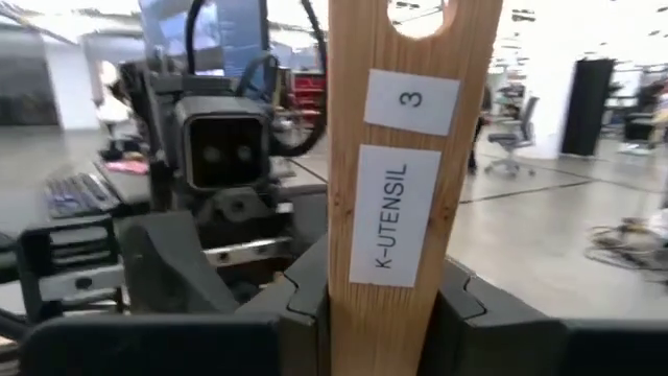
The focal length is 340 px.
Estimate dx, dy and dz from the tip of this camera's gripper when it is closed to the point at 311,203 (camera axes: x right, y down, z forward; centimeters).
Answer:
(-2.4, -1.0, 9.2)

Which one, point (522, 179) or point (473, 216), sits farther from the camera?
point (522, 179)

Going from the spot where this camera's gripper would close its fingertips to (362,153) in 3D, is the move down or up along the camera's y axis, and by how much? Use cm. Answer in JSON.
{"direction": "up", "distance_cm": 2.4}

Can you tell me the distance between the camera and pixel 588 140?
18.369 ft

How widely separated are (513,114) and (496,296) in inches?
255.87

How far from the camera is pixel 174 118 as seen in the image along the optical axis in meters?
0.22

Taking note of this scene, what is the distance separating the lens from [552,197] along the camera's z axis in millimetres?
3908

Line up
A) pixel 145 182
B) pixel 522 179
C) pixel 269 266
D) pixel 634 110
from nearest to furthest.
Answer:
pixel 269 266 < pixel 145 182 < pixel 522 179 < pixel 634 110

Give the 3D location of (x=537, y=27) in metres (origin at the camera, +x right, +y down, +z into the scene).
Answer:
(3.193, -2.541, 5.341)

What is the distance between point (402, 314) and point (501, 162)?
5.86 metres

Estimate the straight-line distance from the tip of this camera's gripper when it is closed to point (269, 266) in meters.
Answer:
0.11

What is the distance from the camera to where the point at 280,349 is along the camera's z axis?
38 millimetres

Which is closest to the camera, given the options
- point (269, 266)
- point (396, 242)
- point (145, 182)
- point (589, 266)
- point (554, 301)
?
point (396, 242)

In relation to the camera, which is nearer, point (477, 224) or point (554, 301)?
point (554, 301)

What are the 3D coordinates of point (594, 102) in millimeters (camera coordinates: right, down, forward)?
(4195, -1388, 5467)

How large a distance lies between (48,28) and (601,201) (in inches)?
287.75

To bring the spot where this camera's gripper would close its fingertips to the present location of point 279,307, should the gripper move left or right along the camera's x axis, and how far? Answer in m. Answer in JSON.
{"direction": "left", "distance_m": 0.021}

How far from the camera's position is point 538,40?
538.1 cm

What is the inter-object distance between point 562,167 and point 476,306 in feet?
20.32

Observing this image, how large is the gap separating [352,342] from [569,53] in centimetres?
669.6

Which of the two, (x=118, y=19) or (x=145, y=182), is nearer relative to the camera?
(x=145, y=182)

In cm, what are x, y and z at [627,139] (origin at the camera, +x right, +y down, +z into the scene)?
(448.9, -75.6, 518.6)

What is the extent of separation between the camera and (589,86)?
5475 millimetres

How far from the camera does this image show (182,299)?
5.59 inches

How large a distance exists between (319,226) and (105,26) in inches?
237.40

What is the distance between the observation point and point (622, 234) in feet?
9.43

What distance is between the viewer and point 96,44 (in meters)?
4.76
